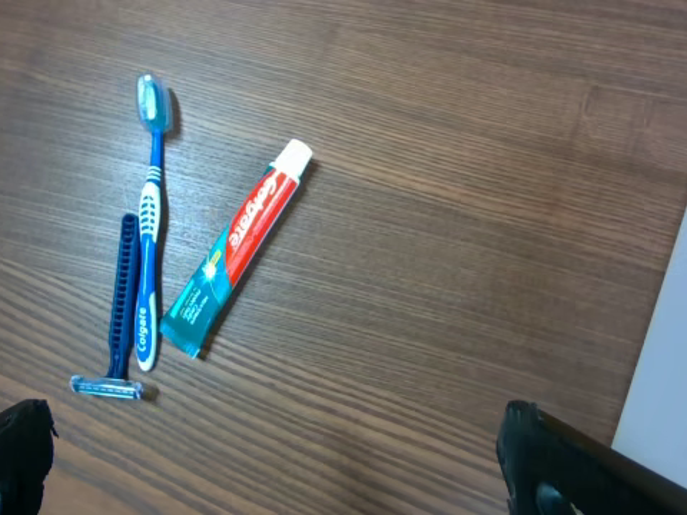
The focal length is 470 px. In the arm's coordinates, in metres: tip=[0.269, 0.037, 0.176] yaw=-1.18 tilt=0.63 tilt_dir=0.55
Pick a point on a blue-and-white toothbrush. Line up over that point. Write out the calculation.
Blue-and-white toothbrush: at (155, 109)
Going straight down, the gripper lands at: (311, 367)
Error right in the image ~ -0.100 m
Error up in the image ~ 0.160 m
Image right, in the arm's axes = (cos(yaw), sin(yaw)) = (cos(-1.18), sin(-1.18)) = (0.381, -0.925)
Image up, in the arm's axes = (-sin(yaw), cos(yaw)) = (0.925, 0.381)
Move = error right * image right + error up * image up = -0.100 * (0.381, -0.925) + 0.160 * (0.925, 0.381) = (0.110, 0.153) m
Goal = tip + move = (0.269, 0.037) + (0.110, 0.153) = (0.379, 0.190) m
Distance to move = sqrt(0.110**2 + 0.153**2) = 0.188 m
Lined up to begin with (within 0.02 m)? 0.188 >= 0.02, so no
